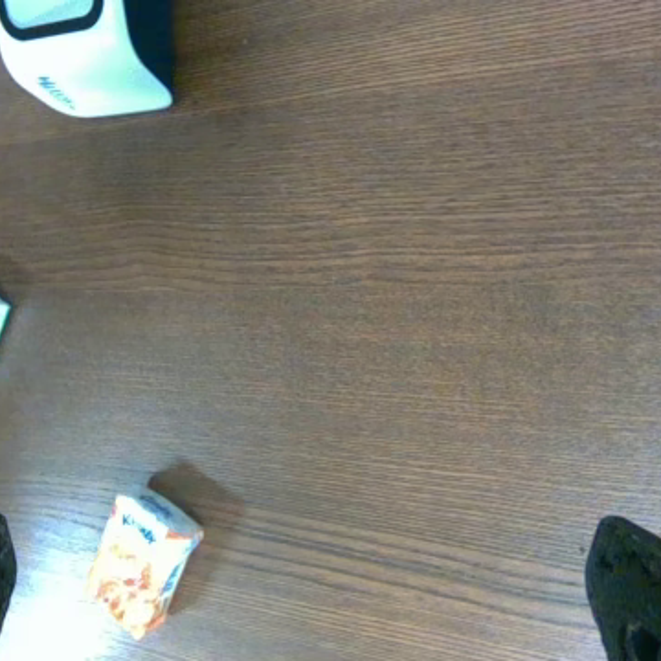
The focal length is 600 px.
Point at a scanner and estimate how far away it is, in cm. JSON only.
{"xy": [79, 54], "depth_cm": 32.4}
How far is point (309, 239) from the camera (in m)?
0.34
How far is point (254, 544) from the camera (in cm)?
35.3
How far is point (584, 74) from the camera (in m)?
0.28
